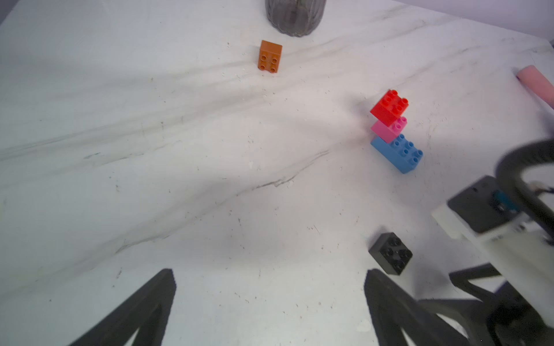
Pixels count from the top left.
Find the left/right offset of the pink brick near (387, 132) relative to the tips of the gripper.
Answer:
The left/right gap between the gripper fingers and the pink brick near (387, 132) measures 6.1 in right.
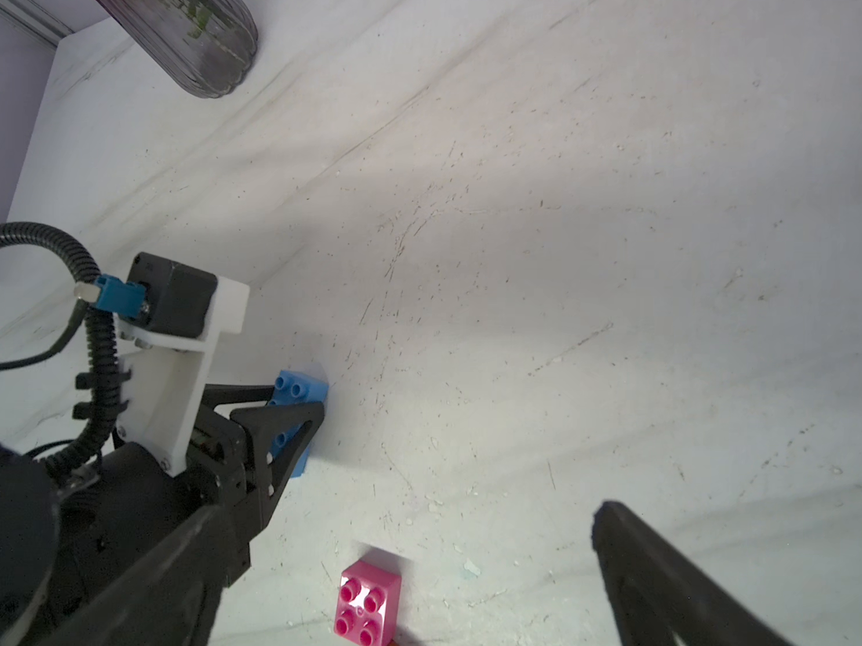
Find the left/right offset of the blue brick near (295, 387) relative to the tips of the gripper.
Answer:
The left/right gap between the gripper fingers and the blue brick near (295, 387) measures 3.2 in left.
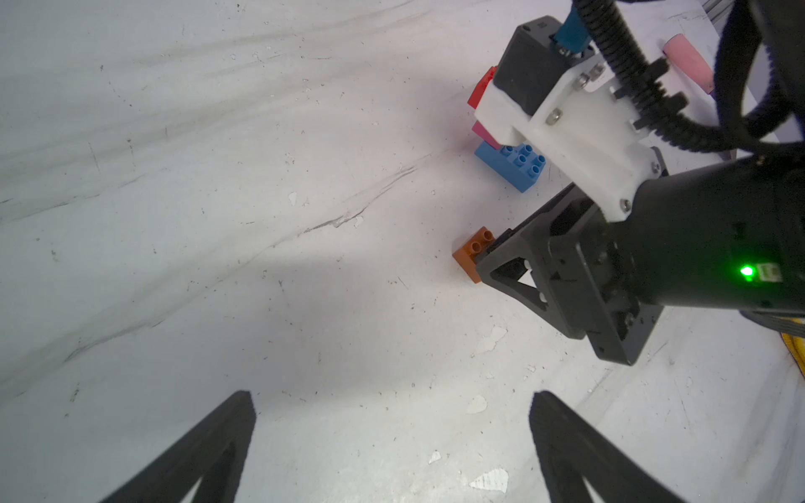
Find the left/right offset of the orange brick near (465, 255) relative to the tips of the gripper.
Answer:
The left/right gap between the gripper fingers and the orange brick near (465, 255) measures 2.3 in right.
